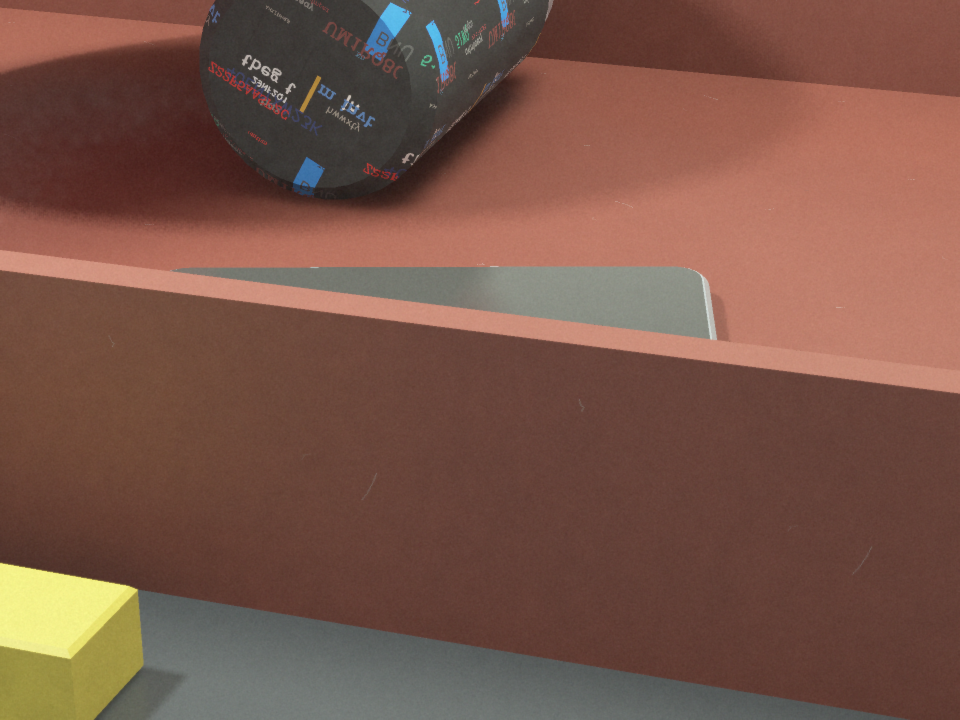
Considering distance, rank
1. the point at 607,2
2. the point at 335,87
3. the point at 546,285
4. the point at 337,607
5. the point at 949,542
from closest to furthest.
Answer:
the point at 949,542
the point at 337,607
the point at 546,285
the point at 335,87
the point at 607,2

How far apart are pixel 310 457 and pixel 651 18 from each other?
39.1 centimetres

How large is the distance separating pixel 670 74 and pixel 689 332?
24.3 cm

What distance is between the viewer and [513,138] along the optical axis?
840 millimetres

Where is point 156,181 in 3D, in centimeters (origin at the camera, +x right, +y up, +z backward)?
(-10.3, 5.7, -80.8)

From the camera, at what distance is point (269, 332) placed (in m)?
0.537

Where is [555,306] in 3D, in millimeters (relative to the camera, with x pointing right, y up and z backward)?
(21, 15, -692)

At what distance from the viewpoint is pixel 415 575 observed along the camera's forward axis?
549mm

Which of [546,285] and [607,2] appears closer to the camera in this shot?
[546,285]

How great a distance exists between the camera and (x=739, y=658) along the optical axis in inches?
20.89

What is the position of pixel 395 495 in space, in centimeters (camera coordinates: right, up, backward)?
(-1.8, -2.9, -54.3)

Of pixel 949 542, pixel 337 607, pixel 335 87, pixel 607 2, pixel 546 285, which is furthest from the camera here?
pixel 607 2

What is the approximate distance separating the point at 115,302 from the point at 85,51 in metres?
0.404

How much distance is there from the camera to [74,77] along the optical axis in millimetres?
905

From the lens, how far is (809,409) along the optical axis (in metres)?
0.502

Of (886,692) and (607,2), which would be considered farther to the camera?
(607,2)

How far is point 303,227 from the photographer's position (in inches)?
30.31

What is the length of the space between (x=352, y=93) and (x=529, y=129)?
0.098 m

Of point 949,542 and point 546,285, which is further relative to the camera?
point 546,285

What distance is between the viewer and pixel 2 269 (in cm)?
55.4

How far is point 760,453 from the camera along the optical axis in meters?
0.510

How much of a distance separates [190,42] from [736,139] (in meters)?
0.223
